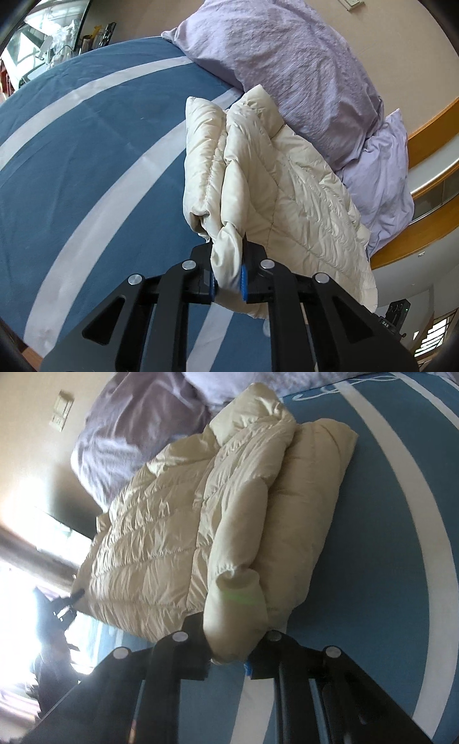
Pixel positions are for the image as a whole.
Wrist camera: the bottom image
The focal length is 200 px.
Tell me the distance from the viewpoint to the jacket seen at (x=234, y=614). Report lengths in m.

Looks like 0.07 m.

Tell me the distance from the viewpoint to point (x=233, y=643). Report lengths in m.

Looks like 0.07 m.

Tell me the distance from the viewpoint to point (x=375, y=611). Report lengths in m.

Looks like 0.09 m.

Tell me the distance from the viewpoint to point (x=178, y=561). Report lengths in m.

Looks like 0.15 m.

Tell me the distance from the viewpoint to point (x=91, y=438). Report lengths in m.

Looks like 0.39 m.

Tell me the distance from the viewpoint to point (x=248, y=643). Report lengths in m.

Looks like 0.07 m.

